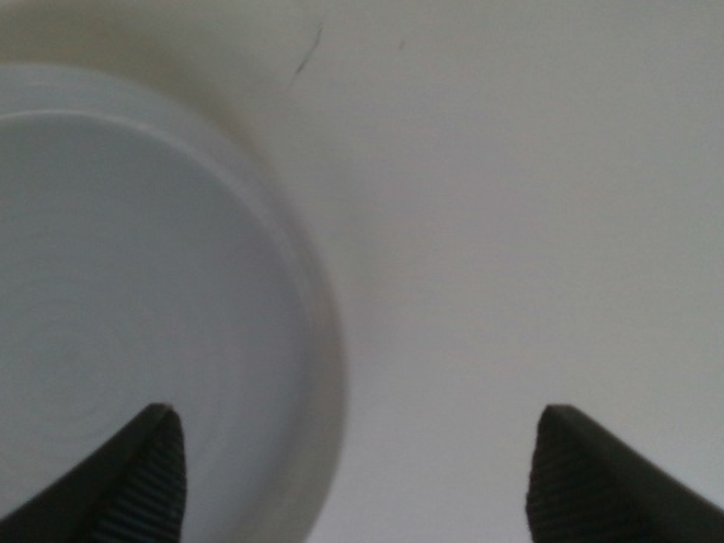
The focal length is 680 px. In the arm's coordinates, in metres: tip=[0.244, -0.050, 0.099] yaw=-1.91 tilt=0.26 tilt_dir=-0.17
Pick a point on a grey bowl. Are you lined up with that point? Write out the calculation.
Grey bowl: at (50, 315)
Going straight down, the gripper lands at: (354, 353)
Offset right in the picture ≈ -0.091 m
Offset up in the picture ≈ 0.012 m
Picture right, in the arm's axes = (cos(yaw), sin(yaw)) = (cos(-1.91), sin(-1.91)) = (-0.333, -0.943)
Picture up, in the arm's axes = (-sin(yaw), cos(yaw)) = (0.943, -0.333)
Move = offset right × picture right + offset up × picture up = -0.091 × (-0.333, -0.943) + 0.012 × (0.943, -0.333) = (0.042, 0.082) m
Target = tip + move = (0.244, -0.050) + (0.042, 0.082) = (0.286, 0.032) m
Length of the move = √(0.042² + 0.082²) = 0.092 m
Lined up (within 0.02 m)? 0.092 ≥ 0.02, so no
